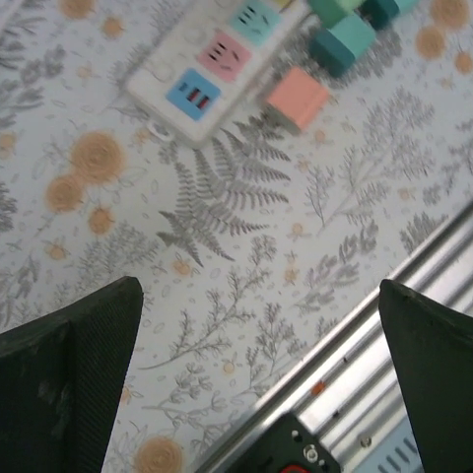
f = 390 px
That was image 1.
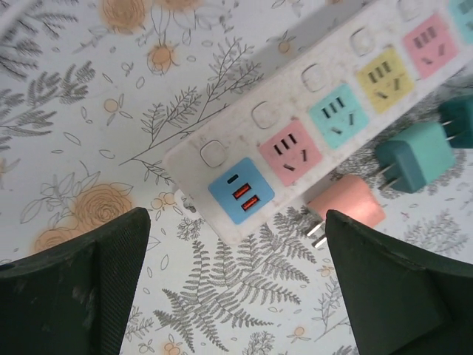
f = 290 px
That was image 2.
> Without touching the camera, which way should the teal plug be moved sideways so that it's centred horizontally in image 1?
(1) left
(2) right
1
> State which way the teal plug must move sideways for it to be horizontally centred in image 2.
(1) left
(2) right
1
